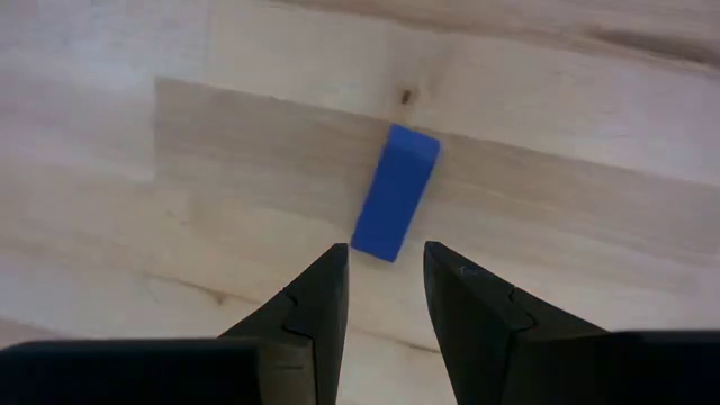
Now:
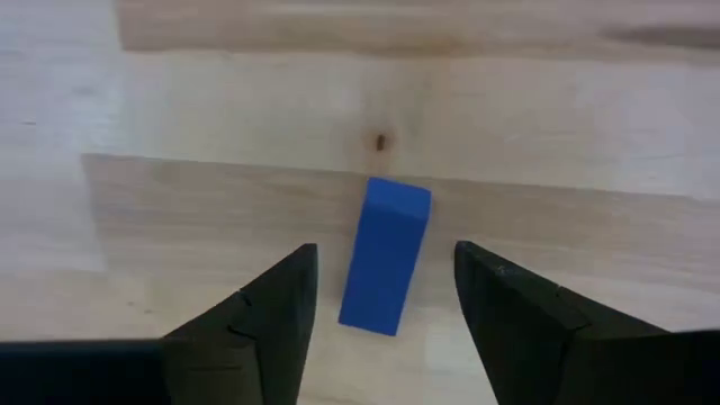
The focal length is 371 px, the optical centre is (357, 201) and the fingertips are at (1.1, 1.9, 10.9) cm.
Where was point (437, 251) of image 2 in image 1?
[439, 194]
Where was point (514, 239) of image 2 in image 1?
[499, 190]
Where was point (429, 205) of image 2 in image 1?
[437, 154]
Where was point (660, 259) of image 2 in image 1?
[614, 222]
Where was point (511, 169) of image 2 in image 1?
[505, 131]
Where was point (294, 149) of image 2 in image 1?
[334, 93]
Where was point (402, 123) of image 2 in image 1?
[425, 84]
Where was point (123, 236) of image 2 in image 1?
[175, 153]
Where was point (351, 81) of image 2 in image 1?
[390, 44]
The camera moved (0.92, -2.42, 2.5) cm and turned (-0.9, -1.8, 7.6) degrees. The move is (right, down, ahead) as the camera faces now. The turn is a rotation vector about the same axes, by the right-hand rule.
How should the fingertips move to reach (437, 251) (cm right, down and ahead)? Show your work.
Match in image 1: (439, 194)
Lens distortion: small
With the camera's turn undone = (439, 194) rotated by (0.9, 1.8, -7.6) degrees = (449, 176)
Parallax in y = 176 - 251 = -75 px
Pixels from centre = 176 - 201 = -25 px
Depth = (focal length × move down - pixels from centre × move ahead) / parallax = (371 × (-2.42) - (-25) × 2.5) / (-75) = (-897.82 - (-62.5)) / (-75) = -835.32 / (-75) = 11.1 cm
Right of the camera = (x - centre x) × depth / focal length = (437 - 357) × 11.1 / 371 = 2.4 cm
Down from the camera = (y - centre y) × depth / focal length = (251 - 201) × 11.1 / 371 = 1.5 cm
Offset = (right, down, depth) - fingertips = (2.4, 1.5, 11.1) - (1.1, 1.9, 10.9) = (1.3, -0.4, 0.2) cm
Is that point where the fingertips would close? yes
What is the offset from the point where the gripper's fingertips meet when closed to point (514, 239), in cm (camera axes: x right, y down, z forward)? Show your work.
Match in image 1: (499, 190)
Lens distortion: small
With the camera's turn undone = (499, 190) rotated by (0.9, 1.8, -7.6) degrees = (510, 164)
Parallax in y = 164 - 239 = -75 px
Pixels from centre = 164 - 201 = -37 px
Depth = (focal length × move down - pixels from centre × move ahead) / parallax = (371 × (-2.42) - (-37) × 2.5) / (-75) = (-897.82 - (-92.5)) / (-75) = -805.32 / (-75) = 10.7 cm
Right of the camera = (x - centre x) × depth / focal length = (514 - 357) × 10.7 / 371 = 4.5 cm
Down from the camera = (y - centre y) × depth / focal length = (239 - 201) × 10.7 / 371 = 1.1 cm
Offset = (right, down, depth) - fingertips = (4.5, 1.1, 10.7) - (1.1, 1.9, 10.9) = (3.4, -0.8, -0.2) cm
Is that point where the fingertips would close? maybe
